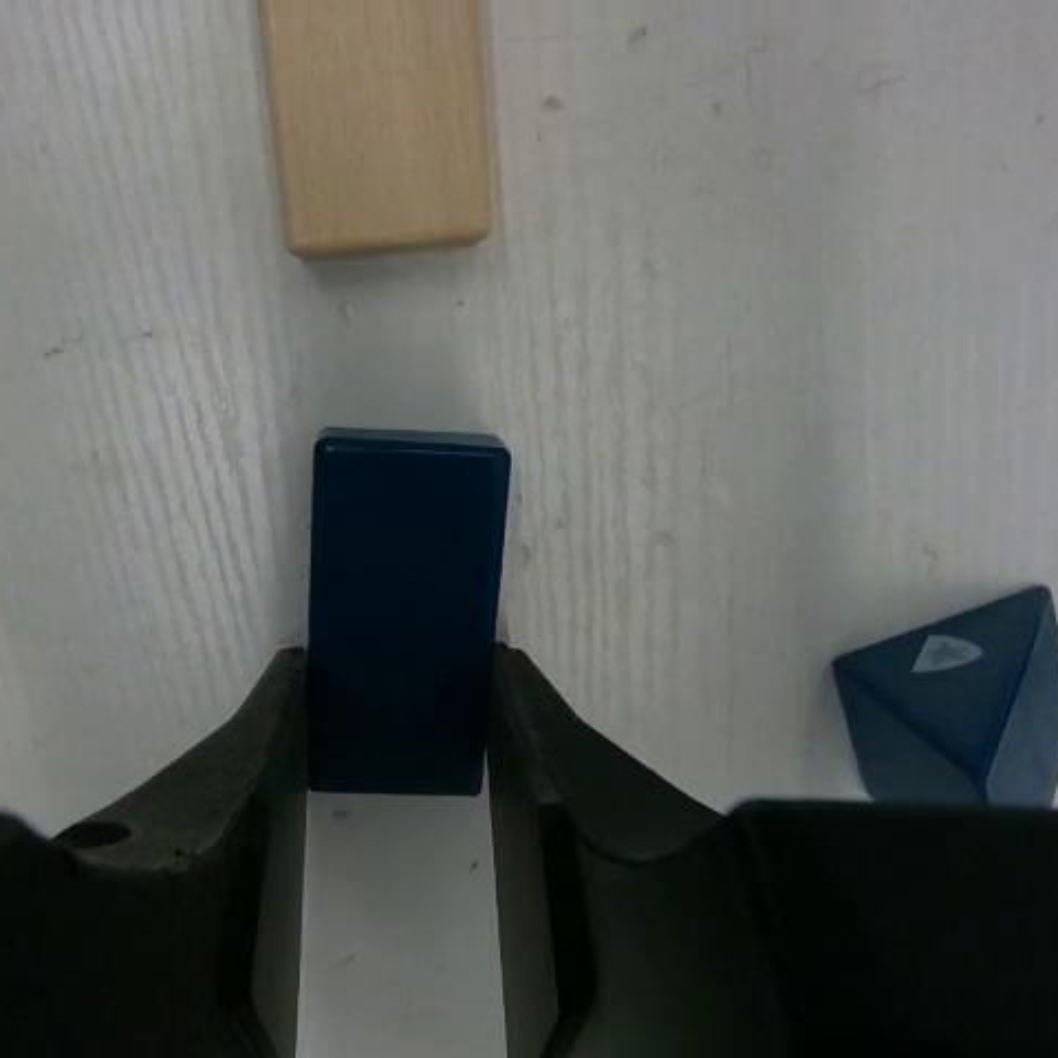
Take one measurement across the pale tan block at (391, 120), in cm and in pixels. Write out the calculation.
Physical span ≈ 3.0 cm
Opposite edges: (274, 131), (491, 112)
Apparent span = √((491 - 274)² + (131 - 112)²) = 218 px
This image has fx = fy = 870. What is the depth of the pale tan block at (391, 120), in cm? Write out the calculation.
Depth = focal length × physical span / apparent span = 870 × 3.0 / 218 = 12.0 cm
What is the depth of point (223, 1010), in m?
0.066
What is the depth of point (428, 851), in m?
0.161
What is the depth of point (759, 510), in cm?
14.7
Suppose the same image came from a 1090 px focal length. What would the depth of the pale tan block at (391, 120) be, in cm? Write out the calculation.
Depth = focal length × physical span / apparent span = 1090 × 3.0 / 218 = 15.0 cm
